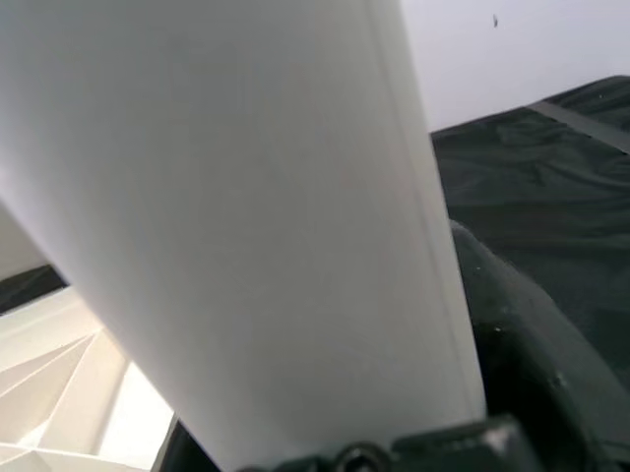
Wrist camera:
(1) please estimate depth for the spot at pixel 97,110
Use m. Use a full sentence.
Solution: The camera is separated from the spot at pixel 97,110 by 0.050 m.
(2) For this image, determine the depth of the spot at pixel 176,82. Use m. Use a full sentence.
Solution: The spot at pixel 176,82 is at a depth of 0.049 m.
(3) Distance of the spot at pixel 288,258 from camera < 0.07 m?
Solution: yes
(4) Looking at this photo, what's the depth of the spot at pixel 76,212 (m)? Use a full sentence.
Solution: The distance between the camera and the spot at pixel 76,212 comes out to 0.055 m.
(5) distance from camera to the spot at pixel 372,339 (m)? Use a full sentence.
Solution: The estimated depth of the spot at pixel 372,339 from the camera is 0.060 m.
